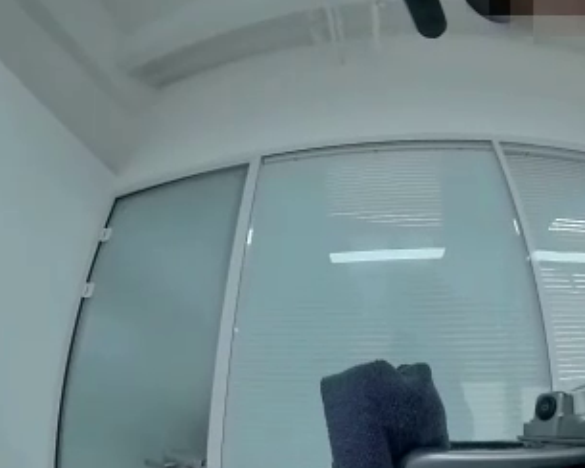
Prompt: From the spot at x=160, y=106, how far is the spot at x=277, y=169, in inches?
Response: ~53.3 in.

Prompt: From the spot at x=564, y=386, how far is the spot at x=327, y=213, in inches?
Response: ~40.3 in.

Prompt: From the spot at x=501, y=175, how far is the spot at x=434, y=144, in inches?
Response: ~12.3 in.

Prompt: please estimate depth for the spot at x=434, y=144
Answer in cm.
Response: ~122.2 cm.

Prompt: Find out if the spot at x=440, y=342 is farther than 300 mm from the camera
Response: Yes.

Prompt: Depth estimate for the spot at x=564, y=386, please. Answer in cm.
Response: ~56.3 cm.

